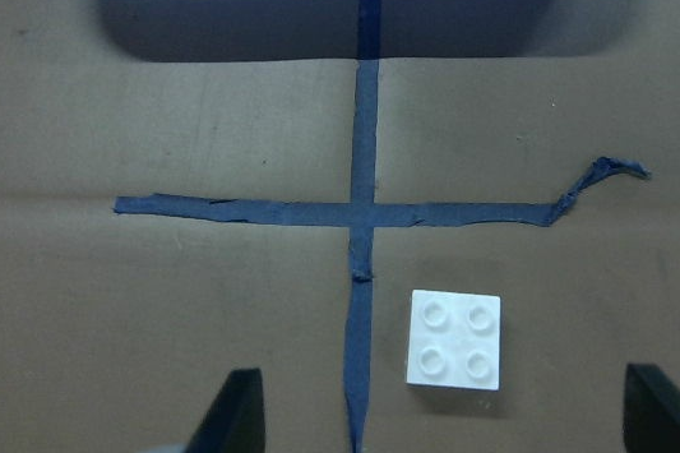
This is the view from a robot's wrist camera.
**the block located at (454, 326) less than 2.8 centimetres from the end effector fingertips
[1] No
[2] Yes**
1

